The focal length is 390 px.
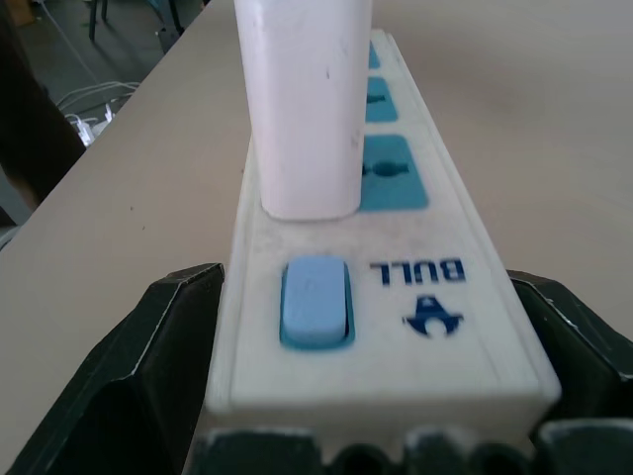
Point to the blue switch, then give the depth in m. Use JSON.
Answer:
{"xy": [315, 300], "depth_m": 0.069}

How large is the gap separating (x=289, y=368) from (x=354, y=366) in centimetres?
1.1

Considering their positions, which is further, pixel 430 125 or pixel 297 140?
pixel 430 125

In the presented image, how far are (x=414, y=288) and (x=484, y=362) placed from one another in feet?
0.06

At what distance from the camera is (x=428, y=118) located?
0.375ft

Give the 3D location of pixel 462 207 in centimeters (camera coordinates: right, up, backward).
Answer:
(3.3, 0.7, -8.6)

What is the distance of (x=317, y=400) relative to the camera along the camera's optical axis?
0.06 m

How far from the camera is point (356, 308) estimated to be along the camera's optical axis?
7.1 cm

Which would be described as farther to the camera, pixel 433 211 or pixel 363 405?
pixel 433 211

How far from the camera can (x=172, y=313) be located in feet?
0.23

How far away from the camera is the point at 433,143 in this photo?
104mm

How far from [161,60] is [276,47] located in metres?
0.25

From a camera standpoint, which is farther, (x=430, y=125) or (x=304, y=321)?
(x=430, y=125)

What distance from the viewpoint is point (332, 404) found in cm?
6.1

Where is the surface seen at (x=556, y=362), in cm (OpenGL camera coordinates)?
(4.2, -2.1, -6.6)

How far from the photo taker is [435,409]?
0.06 metres

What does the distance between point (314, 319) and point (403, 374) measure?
0.056 feet

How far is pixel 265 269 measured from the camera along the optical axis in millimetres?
76
